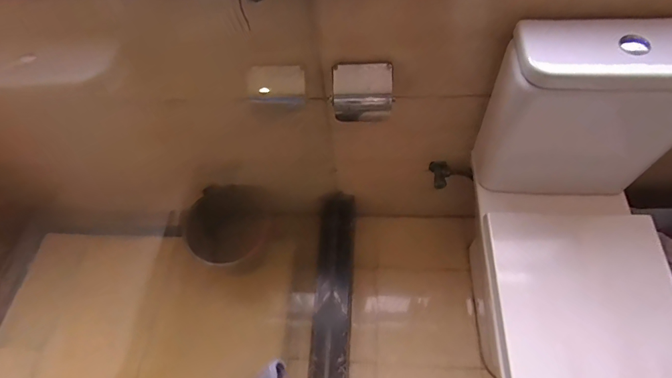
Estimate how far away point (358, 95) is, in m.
0.79
